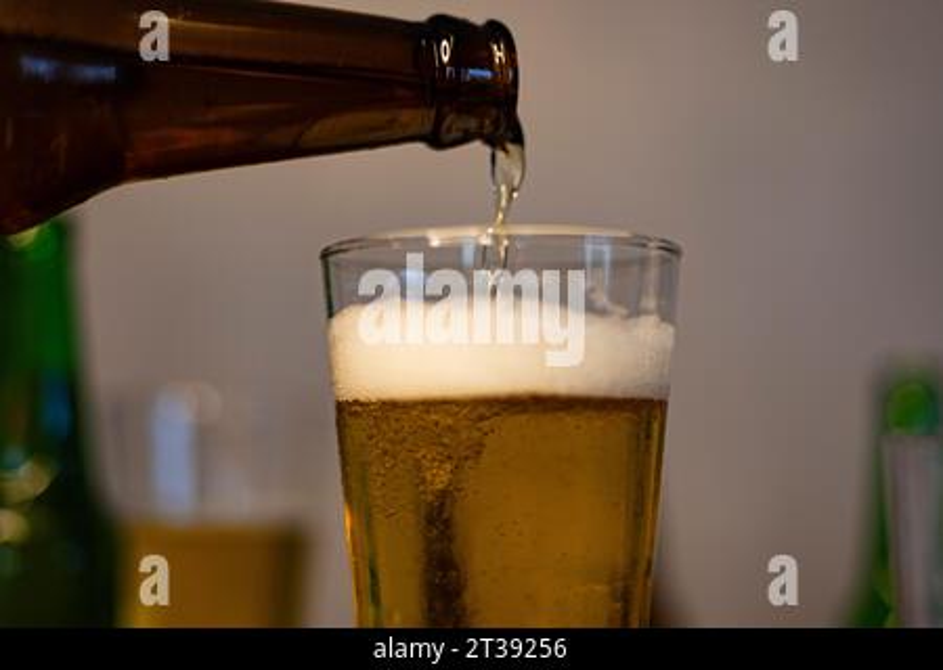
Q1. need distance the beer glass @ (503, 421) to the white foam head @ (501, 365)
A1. approx 14 millimetres

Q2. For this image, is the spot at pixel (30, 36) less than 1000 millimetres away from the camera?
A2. Yep.

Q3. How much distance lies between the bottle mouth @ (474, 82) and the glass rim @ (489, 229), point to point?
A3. Close to 62 millimetres.

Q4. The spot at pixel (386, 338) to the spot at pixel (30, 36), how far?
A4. approx 119 millimetres

